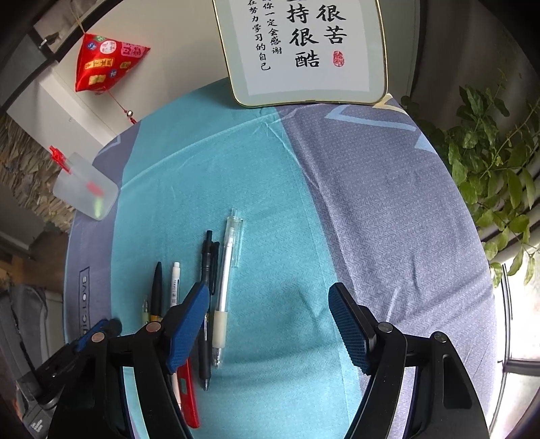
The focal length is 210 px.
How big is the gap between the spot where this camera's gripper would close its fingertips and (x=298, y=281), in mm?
32

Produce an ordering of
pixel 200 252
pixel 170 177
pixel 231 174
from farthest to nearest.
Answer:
pixel 170 177 → pixel 231 174 → pixel 200 252

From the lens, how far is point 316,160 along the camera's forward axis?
0.188 m

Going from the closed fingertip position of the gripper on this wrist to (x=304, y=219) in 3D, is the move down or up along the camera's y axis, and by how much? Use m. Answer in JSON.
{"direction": "up", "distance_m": 0.046}

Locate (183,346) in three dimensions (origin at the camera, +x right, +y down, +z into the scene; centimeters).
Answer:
(-3.7, 5.1, 7.5)

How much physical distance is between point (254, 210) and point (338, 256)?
0.270ft

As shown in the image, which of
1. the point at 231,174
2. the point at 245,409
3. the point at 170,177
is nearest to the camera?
the point at 245,409

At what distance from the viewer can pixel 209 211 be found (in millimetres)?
197

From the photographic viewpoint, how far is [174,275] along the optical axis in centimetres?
17.5

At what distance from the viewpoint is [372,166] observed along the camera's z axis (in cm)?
17.1

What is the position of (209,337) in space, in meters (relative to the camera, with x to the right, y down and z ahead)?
(-0.048, 0.087, 0.149)

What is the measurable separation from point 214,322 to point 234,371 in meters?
0.044

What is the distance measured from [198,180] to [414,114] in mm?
537

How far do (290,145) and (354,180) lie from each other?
2.99 inches

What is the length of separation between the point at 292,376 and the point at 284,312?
51mm

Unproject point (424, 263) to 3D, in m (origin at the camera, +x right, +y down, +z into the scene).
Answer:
(0.124, 0.026, 0.130)

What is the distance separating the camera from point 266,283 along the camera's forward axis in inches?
6.24

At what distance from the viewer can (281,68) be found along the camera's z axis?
0.192 m

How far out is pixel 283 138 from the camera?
206 mm

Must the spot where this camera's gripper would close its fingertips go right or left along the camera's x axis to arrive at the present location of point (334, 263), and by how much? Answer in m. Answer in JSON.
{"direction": "right", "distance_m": 0.049}

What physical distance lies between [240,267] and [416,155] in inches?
8.09

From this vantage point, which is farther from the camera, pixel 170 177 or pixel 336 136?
pixel 170 177

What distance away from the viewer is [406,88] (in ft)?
1.687

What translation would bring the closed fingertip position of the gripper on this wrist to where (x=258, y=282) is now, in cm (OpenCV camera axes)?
(-0.9, 0.4, 3.1)

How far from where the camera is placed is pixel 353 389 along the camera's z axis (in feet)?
0.360

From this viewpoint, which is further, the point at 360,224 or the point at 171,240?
the point at 171,240
